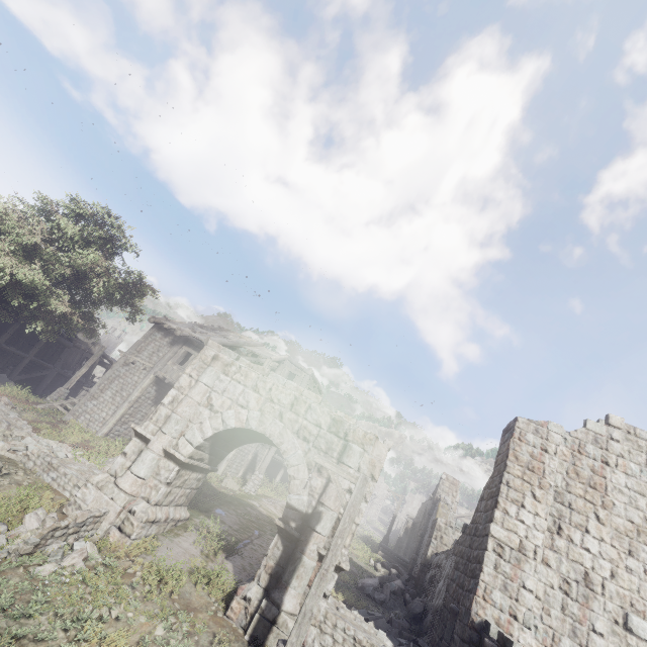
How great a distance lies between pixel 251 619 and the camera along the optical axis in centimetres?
805

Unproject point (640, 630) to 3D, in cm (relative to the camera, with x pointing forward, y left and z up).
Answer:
(778, -762, -738)

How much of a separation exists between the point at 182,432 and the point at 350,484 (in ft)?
18.6

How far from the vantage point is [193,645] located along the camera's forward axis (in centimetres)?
699

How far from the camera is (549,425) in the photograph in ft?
33.0

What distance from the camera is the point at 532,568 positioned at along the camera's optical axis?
8.41m

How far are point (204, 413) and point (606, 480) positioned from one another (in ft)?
40.8

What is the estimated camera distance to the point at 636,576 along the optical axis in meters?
8.32

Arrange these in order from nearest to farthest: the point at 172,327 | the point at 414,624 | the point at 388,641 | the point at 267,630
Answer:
the point at 267,630 < the point at 388,641 < the point at 414,624 < the point at 172,327

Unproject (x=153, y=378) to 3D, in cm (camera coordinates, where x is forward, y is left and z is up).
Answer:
(1970, 1037, -336)

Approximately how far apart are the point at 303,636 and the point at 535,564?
6234 mm

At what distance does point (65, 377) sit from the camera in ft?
98.4

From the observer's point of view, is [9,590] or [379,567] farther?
[379,567]

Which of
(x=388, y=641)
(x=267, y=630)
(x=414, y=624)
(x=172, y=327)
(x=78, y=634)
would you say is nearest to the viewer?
(x=78, y=634)

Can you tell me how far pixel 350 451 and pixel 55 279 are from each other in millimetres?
22355

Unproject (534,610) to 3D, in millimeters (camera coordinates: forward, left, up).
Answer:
(8227, -5360, -7288)

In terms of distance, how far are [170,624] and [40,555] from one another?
11.0 ft

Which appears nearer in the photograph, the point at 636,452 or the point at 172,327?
the point at 636,452

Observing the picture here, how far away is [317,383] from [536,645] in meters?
18.8

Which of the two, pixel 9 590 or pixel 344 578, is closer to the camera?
pixel 9 590

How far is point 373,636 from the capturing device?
9336 mm

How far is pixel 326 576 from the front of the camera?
6969 millimetres

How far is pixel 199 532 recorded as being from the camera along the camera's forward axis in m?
11.2
